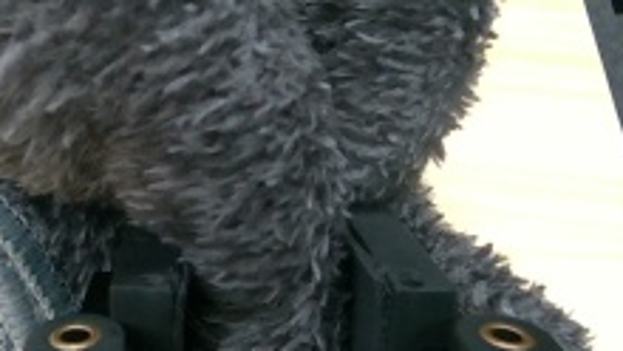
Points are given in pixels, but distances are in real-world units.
The straight-line distance between the spot at pixel x=32, y=15 and the spot at pixel x=188, y=29 is 1.8 cm.
The distance from the spot at pixel x=75, y=205 to the spot at pixel x=174, y=66 is 2.6 cm.
In this image, the depth of the spot at pixel x=188, y=29 is roughly 7.1 cm.
